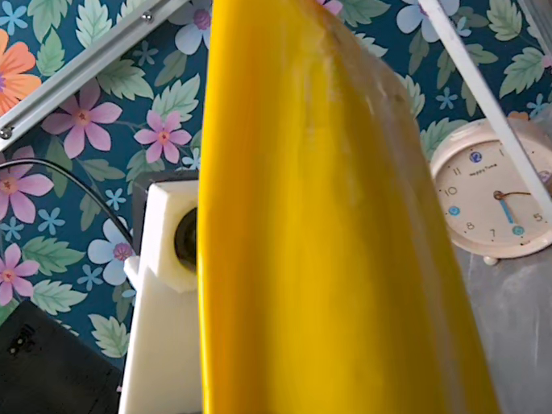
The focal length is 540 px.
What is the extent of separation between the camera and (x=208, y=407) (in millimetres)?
94

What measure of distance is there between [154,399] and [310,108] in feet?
0.420

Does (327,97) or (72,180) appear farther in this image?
(72,180)

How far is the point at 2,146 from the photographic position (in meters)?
0.596

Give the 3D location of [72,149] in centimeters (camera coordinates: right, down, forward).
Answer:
(-25.8, -7.0, 65.5)

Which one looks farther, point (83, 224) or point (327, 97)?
point (83, 224)

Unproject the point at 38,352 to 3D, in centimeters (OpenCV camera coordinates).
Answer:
(-10.7, 6.1, 23.8)

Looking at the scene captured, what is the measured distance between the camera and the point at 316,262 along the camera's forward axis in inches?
3.90

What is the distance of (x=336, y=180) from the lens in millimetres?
103

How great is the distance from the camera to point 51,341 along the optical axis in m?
0.245

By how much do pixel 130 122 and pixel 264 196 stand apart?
23.67 inches

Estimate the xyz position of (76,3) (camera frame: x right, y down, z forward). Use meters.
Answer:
(-0.240, -0.231, 0.611)

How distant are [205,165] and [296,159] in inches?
0.68

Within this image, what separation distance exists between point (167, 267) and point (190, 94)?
0.531 m

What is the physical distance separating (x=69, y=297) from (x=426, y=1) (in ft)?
1.908

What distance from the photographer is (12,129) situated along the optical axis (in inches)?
23.56

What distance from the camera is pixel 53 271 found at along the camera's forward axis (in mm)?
689

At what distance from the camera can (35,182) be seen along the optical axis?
652mm

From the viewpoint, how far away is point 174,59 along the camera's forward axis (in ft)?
2.169

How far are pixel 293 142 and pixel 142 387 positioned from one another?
0.122 m
